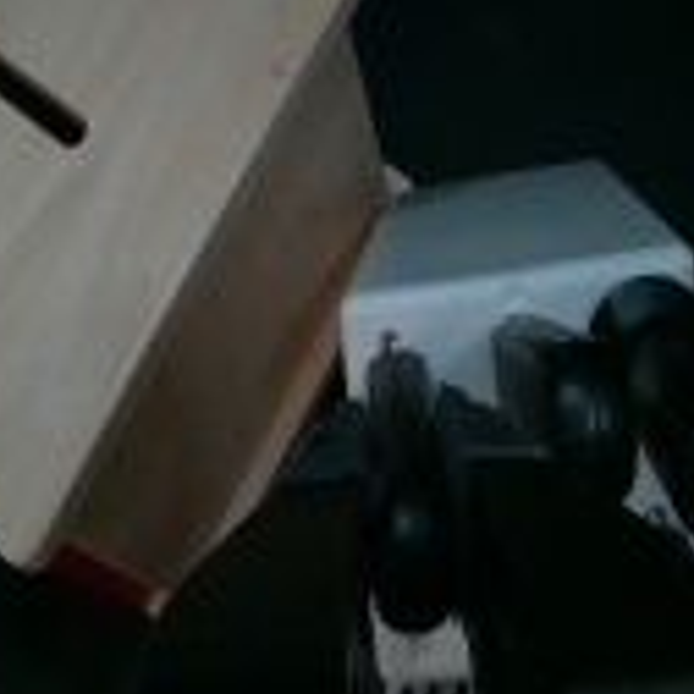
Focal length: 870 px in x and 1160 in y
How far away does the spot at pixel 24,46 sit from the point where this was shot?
26.6 centimeters

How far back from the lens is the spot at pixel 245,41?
24.7 centimeters

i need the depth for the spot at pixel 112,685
33.3 centimeters

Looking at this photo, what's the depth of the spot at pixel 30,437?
22.5 centimeters

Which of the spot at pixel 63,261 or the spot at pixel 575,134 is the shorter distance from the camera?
the spot at pixel 63,261

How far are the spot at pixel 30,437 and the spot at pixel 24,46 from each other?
9.7 centimeters

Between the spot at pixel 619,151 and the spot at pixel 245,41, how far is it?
17.5 centimeters

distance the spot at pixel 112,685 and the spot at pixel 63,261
14.9 centimeters

